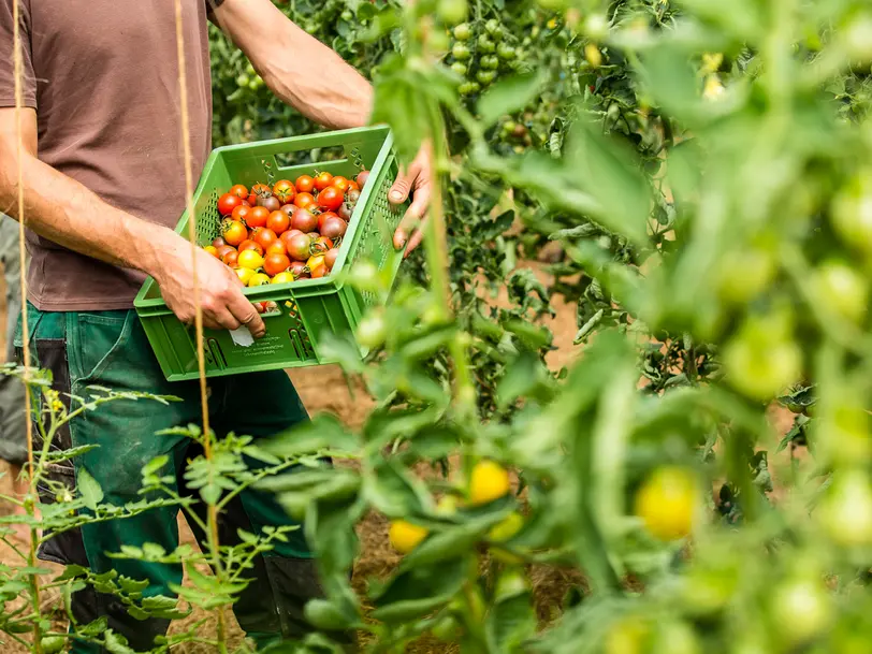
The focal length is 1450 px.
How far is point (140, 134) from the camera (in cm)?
252.4
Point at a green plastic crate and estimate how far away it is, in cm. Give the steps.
Location: (298, 296)
Edges: (179, 380), (388, 129)
Apparent size = sqrt((388 - 179)**2 + (380 - 129)**2) = 327 px
Physical size ~ 55.1 cm
Distance from the camera = focal length * physical size / apparent size = 1450 * 55.1 / 327 = 244.3 cm
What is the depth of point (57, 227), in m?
2.357
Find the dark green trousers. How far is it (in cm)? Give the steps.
Location: (139, 445)
Edges: (68, 313), (264, 638)
Apparent size = sqrt((264 - 68)**2 + (638 - 313)**2) = 380 px
Physical size ~ 65.4 cm
Distance from the camera = focal length * physical size / apparent size = 1450 * 65.4 / 380 = 249.6 cm
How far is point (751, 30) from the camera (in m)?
1.356
